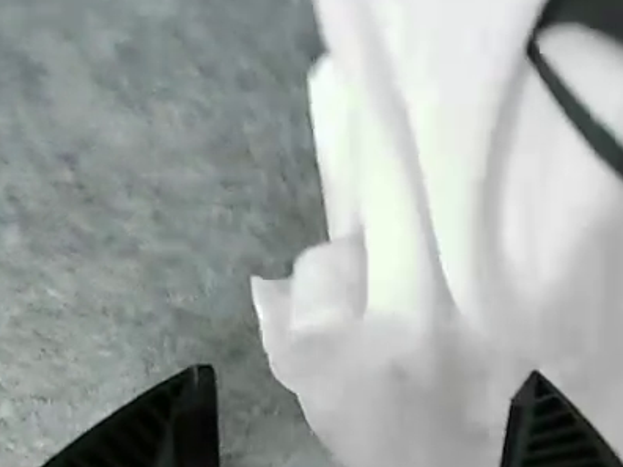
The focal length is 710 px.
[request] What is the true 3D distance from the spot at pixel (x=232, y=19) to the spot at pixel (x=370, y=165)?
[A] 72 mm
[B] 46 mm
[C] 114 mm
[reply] B
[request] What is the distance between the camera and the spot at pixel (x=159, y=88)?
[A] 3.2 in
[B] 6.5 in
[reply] B
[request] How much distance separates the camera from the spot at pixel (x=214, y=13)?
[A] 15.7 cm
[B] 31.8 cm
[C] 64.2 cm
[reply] A
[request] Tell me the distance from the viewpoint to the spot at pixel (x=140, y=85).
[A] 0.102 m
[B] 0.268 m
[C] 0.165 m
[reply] C
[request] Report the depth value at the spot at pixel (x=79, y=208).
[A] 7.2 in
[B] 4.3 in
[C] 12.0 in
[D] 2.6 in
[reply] A
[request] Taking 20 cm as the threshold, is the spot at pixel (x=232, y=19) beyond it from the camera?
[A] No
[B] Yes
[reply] A
